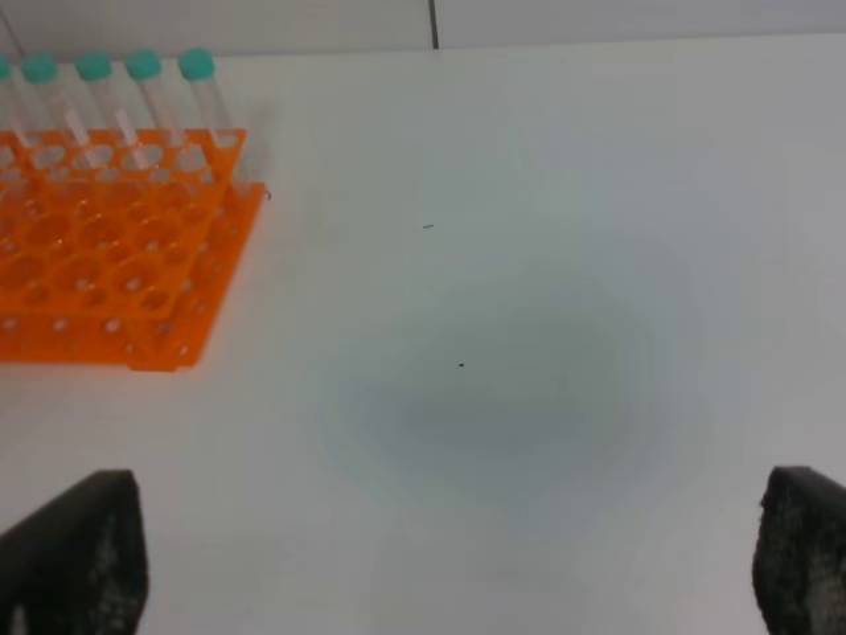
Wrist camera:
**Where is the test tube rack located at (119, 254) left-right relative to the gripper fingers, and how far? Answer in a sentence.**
The left-right offset of the test tube rack with respect to the end effector is 7.3 inches to the left.

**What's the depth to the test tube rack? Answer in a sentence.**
From where the picture was taken, the test tube rack is about 19.1 inches away.

